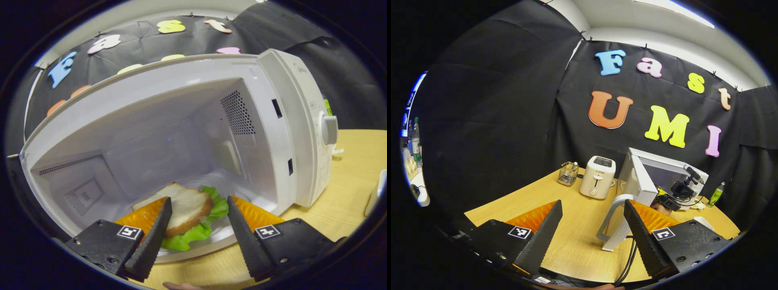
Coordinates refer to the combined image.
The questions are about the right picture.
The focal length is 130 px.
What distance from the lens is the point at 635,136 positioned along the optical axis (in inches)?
32.80

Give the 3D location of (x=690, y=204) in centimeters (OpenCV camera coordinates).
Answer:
(48.6, 32.0, 38.4)

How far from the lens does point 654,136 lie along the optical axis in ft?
2.63

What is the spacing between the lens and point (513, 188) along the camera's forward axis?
0.76m

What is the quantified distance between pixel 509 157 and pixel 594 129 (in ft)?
1.99

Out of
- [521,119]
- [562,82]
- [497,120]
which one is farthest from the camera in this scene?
[562,82]

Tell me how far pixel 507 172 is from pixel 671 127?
1.18 m

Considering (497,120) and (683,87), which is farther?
(683,87)

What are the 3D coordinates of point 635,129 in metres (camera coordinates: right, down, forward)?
(0.349, -0.126, 0.830)

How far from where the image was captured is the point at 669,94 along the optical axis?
2.462 ft

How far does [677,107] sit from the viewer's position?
2.441 ft

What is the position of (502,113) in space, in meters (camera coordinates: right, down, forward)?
(-0.459, -0.197, 0.590)

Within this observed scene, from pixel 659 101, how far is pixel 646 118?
19.3cm

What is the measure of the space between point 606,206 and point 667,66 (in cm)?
122.2

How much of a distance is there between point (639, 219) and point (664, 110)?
936 millimetres

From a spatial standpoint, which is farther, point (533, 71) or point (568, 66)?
point (568, 66)

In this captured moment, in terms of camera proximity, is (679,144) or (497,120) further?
(679,144)

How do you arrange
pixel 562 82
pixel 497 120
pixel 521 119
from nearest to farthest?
pixel 497 120 < pixel 521 119 < pixel 562 82

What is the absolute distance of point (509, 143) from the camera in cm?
68.0

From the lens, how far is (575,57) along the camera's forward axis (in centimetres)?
85.2

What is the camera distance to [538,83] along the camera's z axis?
0.71 m

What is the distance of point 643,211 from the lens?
0.339 feet

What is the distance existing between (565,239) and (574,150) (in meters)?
0.72
